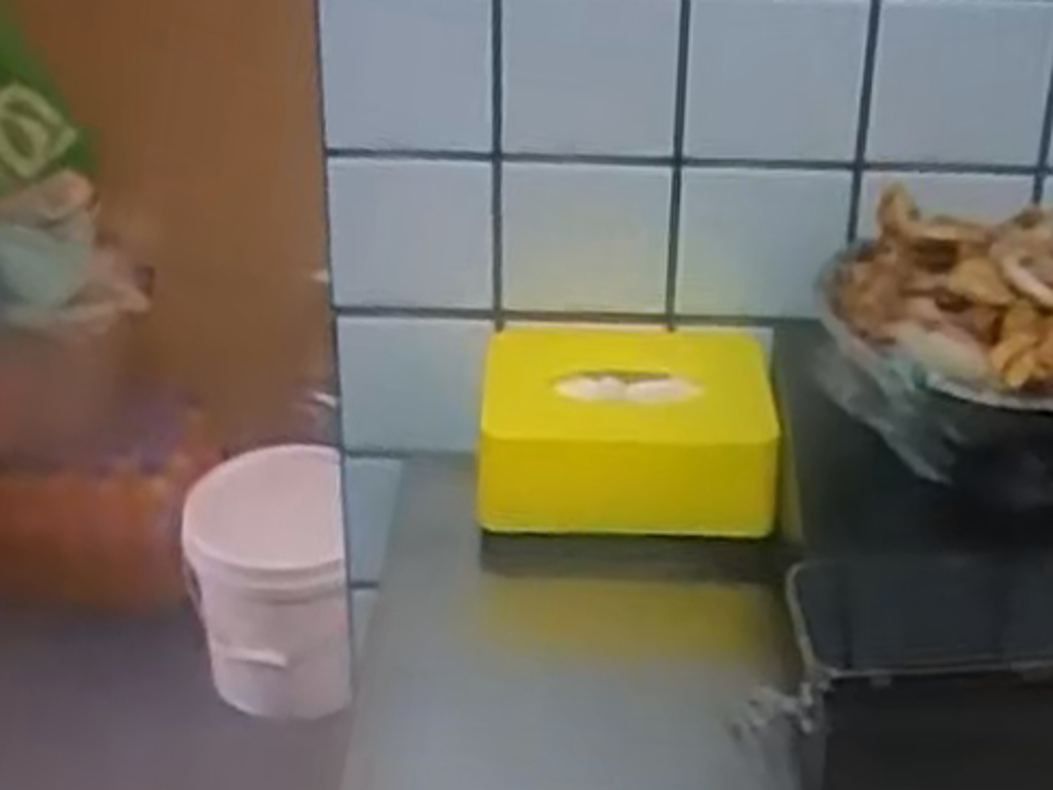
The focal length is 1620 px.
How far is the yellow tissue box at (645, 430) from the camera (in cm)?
92.4
